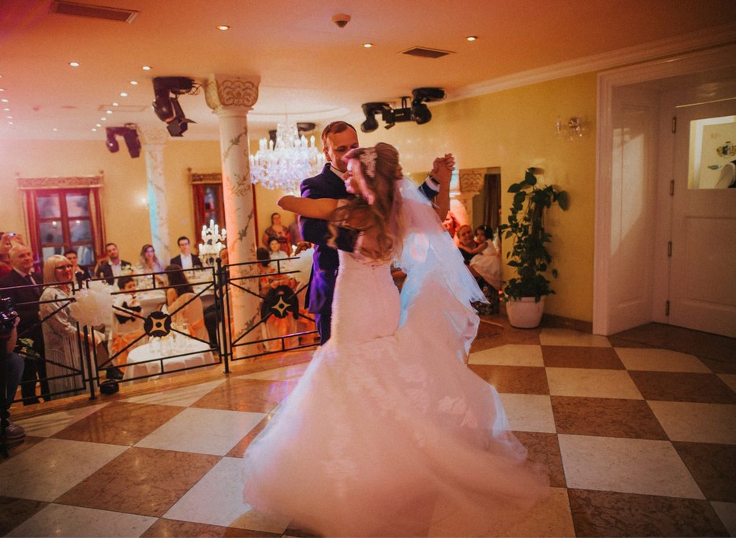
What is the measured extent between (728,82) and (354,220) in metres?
4.72

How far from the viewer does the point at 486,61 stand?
225 inches

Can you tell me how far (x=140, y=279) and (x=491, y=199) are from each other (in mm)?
5621

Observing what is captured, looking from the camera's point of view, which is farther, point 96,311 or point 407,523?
point 96,311

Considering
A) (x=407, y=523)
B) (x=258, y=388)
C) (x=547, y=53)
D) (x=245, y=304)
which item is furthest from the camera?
(x=245, y=304)

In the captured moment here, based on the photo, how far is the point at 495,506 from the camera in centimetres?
248

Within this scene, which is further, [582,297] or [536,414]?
[582,297]

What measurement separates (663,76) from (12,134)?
10.9 m

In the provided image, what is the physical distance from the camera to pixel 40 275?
952cm

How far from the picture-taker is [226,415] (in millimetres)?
3831

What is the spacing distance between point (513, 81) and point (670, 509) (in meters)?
5.24

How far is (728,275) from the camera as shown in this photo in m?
5.42

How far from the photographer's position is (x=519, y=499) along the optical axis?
255 centimetres

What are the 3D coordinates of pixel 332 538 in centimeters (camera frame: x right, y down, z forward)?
(-15, 110, 226)

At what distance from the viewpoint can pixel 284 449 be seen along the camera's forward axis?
2408 millimetres

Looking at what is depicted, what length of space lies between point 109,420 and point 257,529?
75.7 inches

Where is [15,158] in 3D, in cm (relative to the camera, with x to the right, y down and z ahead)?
(-707, -237, 1080)

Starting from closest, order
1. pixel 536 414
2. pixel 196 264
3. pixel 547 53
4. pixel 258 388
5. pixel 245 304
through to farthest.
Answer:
1. pixel 536 414
2. pixel 258 388
3. pixel 547 53
4. pixel 245 304
5. pixel 196 264

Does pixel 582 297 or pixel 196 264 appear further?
pixel 196 264

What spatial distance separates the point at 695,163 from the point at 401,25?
3496mm

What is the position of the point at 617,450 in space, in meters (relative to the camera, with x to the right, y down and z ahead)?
(1.45, 1.01, 3.14)

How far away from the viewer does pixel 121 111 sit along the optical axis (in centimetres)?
845

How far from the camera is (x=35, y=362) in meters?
4.59
